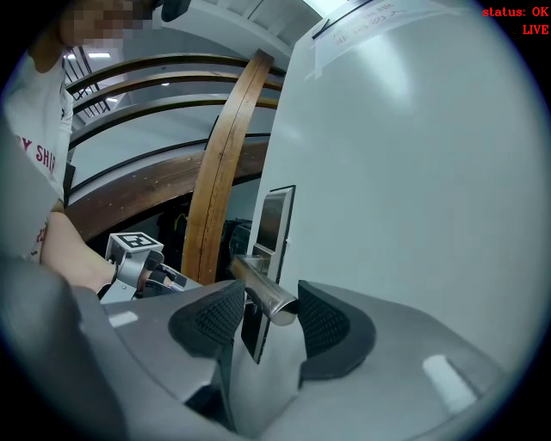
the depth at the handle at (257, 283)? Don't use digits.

Eleven centimetres

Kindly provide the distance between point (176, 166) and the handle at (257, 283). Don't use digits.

Seventy-three centimetres

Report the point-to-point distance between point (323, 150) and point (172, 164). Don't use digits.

Seventy-two centimetres

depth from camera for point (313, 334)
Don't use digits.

Seven centimetres

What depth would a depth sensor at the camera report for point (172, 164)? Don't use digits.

Fifty-three centimetres

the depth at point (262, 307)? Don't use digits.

Ten centimetres

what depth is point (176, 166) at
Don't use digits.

Fifty-five centimetres

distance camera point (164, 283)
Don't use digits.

Thirteen centimetres

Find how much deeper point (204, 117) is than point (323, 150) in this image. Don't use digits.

One hundred sixty-two centimetres

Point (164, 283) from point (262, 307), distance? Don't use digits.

Fourteen centimetres

